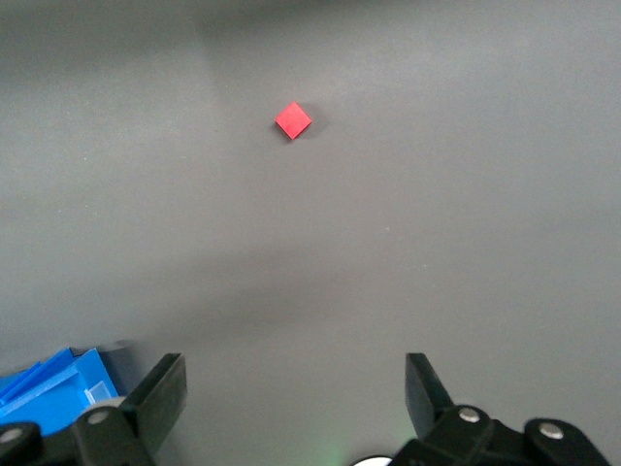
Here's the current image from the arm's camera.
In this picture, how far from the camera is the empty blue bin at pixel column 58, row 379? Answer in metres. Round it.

0.53 m

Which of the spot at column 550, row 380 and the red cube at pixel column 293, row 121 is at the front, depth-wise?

The red cube at pixel column 293, row 121

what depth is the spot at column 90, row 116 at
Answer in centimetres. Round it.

52 cm

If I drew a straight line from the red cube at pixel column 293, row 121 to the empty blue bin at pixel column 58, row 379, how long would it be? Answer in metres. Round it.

0.49 m

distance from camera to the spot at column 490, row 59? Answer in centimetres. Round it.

51 cm

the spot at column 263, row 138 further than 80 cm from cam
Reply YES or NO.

NO

